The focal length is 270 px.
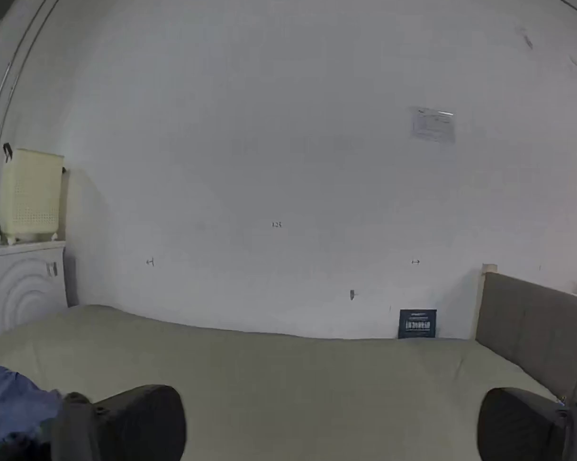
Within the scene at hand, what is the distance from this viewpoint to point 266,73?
46.90 inches

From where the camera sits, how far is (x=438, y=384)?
61.7 centimetres

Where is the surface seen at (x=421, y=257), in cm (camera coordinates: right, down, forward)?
(58.0, 11.3, 107.7)

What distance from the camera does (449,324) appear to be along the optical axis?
3.427ft

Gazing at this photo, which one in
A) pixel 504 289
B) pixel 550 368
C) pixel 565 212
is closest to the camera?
pixel 550 368

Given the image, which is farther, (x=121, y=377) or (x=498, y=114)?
(x=498, y=114)

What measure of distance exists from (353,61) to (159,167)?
1.07 m

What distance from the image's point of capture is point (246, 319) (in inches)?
46.26

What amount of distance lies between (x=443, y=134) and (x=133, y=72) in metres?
1.75

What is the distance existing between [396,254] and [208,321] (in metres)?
0.92

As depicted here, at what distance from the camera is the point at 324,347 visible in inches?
37.68

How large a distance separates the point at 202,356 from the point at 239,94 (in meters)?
1.14

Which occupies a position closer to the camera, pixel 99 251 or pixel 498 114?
pixel 498 114

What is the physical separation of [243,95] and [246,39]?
14.42 inches

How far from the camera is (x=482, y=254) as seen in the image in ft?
3.38

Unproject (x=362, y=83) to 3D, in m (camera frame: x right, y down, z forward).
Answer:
(0.317, -0.704, 1.128)

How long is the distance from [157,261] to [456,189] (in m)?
1.46

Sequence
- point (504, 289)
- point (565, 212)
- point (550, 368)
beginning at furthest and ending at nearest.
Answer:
point (565, 212) → point (504, 289) → point (550, 368)

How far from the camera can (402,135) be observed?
3.605 feet

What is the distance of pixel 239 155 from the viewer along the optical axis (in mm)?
1200

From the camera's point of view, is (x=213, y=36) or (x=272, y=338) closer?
(x=272, y=338)

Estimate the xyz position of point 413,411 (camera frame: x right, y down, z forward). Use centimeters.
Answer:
(29.6, 44.8, 51.2)

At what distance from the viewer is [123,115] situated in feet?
4.30
